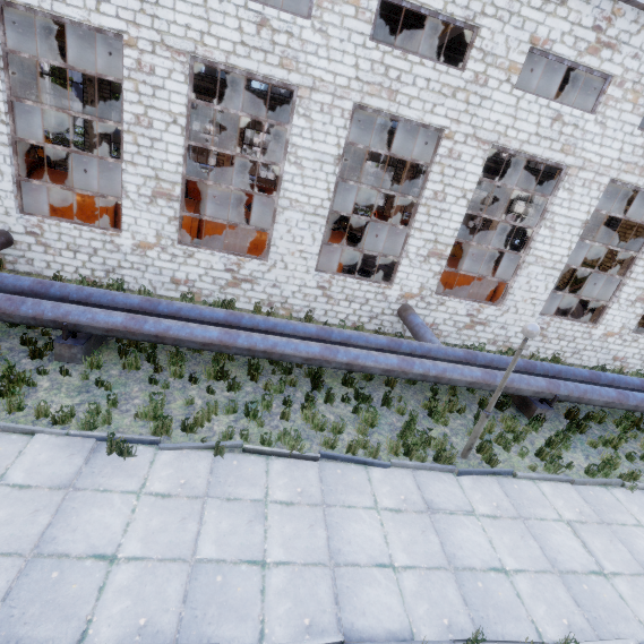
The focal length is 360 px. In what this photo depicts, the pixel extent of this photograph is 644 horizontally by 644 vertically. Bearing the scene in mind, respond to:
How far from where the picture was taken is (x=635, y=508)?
26.6ft

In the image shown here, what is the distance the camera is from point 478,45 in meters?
10.0

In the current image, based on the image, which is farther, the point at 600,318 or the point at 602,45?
the point at 600,318

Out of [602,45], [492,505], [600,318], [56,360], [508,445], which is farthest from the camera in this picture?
[600,318]

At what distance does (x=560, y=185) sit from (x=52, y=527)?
50.8ft

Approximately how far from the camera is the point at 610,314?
14471 mm

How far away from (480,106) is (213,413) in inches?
443

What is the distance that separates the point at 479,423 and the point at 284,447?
423 cm

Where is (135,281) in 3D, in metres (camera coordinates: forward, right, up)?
(11.88, -6.12, 1.33)

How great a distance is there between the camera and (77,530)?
16.5ft

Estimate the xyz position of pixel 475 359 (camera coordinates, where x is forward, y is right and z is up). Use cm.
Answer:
(1053, 448, -109)

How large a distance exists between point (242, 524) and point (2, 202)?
1144 centimetres

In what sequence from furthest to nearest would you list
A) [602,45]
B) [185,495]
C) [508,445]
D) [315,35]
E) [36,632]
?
[602,45] > [315,35] > [508,445] > [185,495] > [36,632]

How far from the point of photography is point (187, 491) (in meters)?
5.95

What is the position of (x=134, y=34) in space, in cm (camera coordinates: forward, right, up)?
(914, -474, 725)

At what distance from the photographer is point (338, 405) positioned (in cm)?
897

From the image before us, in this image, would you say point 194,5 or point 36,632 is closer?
point 36,632

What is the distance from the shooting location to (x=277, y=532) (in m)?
5.69

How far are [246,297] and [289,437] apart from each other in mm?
6458

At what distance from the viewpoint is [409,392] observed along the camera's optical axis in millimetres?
10303

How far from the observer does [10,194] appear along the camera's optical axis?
10.4 m

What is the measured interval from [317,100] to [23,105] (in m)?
25.3

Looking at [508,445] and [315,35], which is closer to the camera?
[508,445]
